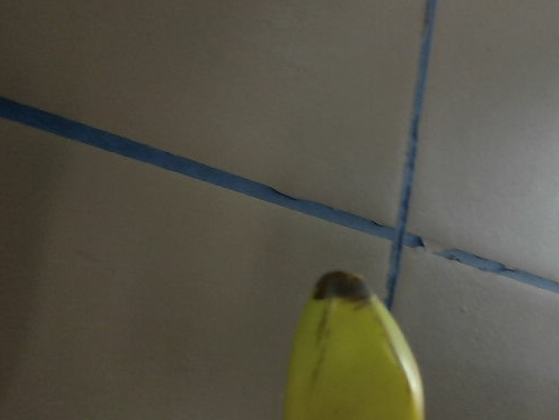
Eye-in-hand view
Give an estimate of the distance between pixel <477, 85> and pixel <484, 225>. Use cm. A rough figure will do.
13 centimeters.
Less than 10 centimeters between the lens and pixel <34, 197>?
No.
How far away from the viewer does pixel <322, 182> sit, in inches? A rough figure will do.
14 inches.
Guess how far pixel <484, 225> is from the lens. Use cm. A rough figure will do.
45 centimeters.
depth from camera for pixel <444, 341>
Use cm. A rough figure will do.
42 centimeters.
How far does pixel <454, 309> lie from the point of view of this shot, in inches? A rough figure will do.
17 inches.
